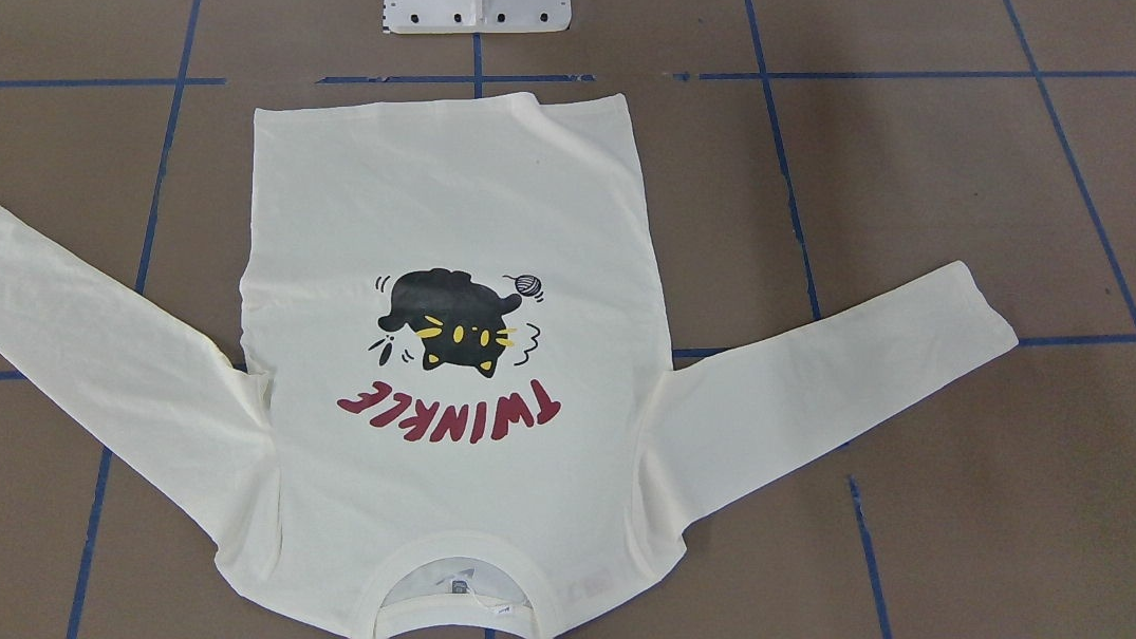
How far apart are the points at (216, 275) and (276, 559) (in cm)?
33.4
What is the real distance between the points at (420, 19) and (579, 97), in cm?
25.0
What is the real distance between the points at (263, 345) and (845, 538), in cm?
66.4
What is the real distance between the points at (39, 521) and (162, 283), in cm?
27.2
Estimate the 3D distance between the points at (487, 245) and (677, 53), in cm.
40.3
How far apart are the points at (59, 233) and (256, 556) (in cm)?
46.2
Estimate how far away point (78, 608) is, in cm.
71.2
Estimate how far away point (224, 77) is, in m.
0.977
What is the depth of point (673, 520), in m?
0.746
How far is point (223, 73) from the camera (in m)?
0.982
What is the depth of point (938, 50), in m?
1.065
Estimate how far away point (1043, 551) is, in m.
0.774
